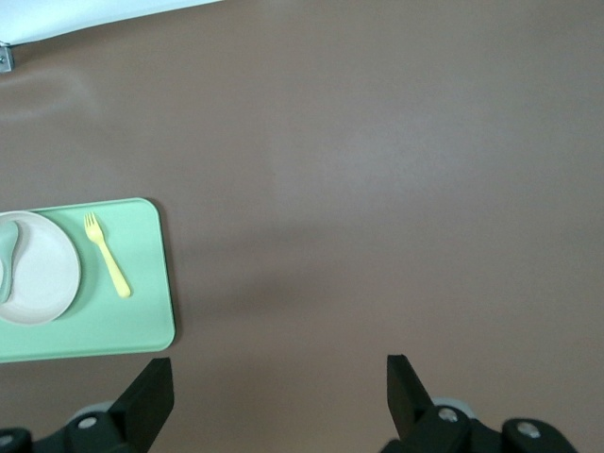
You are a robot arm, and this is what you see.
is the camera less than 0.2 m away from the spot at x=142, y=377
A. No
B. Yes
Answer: B
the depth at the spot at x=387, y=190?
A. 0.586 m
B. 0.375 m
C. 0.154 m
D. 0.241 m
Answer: A
